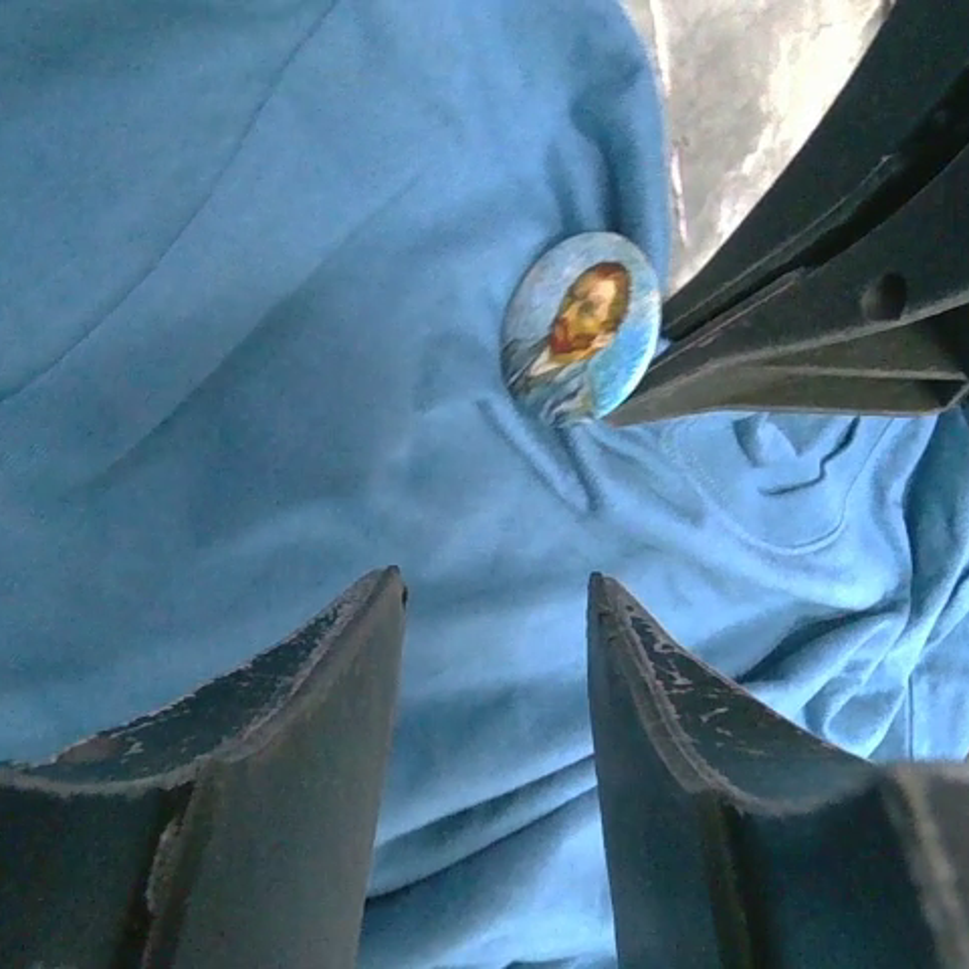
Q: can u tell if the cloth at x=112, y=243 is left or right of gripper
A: left
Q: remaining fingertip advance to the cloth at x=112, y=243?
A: about 4.3 cm
